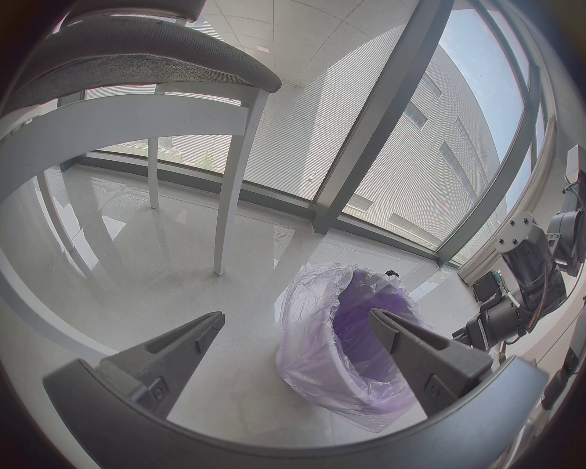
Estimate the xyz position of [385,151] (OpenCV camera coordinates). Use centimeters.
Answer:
(44.3, -40.1, 64.4)

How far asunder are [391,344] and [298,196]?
0.754m

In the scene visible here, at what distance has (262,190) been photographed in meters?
0.696

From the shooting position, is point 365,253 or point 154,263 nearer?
point 154,263

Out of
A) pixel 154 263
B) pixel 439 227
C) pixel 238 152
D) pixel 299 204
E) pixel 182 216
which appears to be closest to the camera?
pixel 238 152

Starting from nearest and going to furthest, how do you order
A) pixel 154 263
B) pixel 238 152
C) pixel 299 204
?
pixel 238 152
pixel 154 263
pixel 299 204

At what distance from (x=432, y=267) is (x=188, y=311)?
169.7 centimetres

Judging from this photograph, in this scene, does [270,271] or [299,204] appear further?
[299,204]

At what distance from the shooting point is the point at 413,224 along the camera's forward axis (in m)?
0.983

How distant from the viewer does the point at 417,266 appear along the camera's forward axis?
96.5cm

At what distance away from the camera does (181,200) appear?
527 mm

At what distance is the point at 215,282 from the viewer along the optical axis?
37.3cm

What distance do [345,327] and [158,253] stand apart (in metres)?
0.497

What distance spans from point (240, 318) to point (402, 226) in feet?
3.730

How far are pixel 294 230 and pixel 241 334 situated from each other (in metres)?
0.455

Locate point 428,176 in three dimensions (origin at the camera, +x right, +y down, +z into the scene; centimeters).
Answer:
(80.9, -34.8, 73.5)

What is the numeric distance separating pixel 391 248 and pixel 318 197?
653mm

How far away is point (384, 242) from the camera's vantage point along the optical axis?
3.108ft

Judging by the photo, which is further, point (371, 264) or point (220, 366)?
point (371, 264)

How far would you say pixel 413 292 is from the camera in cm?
70.7

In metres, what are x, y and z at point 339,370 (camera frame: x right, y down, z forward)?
(0.047, 0.136, 0.125)

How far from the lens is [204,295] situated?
13.28 inches

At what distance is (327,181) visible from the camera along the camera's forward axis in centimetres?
69.7
